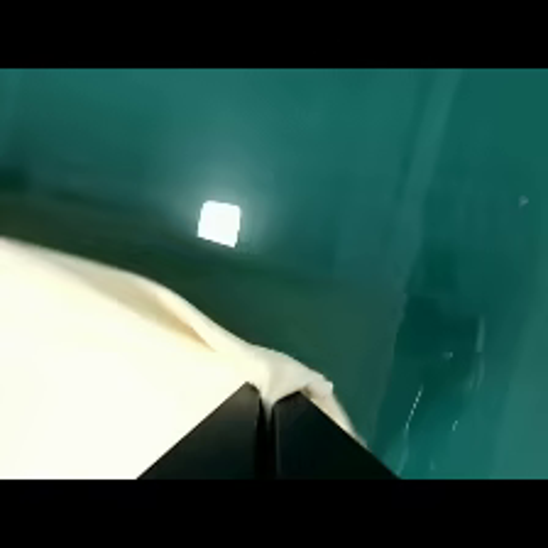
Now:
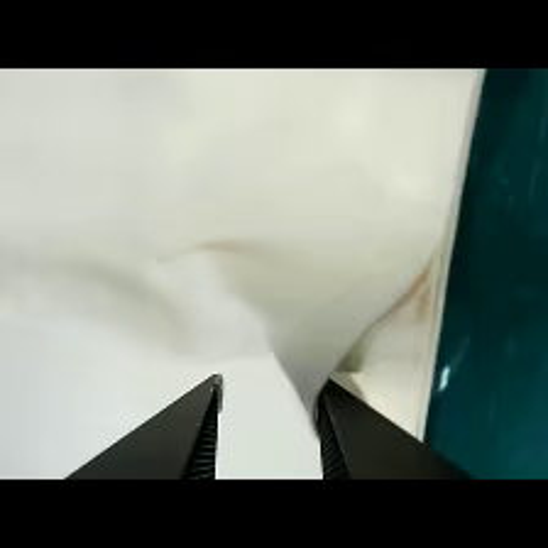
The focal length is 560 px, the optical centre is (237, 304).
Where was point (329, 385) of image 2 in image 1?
on the gripper
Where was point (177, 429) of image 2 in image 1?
on the gripper
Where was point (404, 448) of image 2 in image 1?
on the gripper
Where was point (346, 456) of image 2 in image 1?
on the gripper
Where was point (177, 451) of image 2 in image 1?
on the gripper
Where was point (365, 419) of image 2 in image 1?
on the gripper
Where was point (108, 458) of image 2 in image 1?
on the gripper
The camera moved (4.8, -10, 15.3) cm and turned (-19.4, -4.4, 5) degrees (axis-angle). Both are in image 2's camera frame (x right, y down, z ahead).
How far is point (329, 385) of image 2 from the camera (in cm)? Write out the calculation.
Match in image 1: it moves with the camera, so can't triangulate
Depth by eye ≈ 15.3 cm
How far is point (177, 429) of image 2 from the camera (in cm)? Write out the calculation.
Match in image 1: it moves with the camera, so can't triangulate
Depth by eye ≈ 12.6 cm
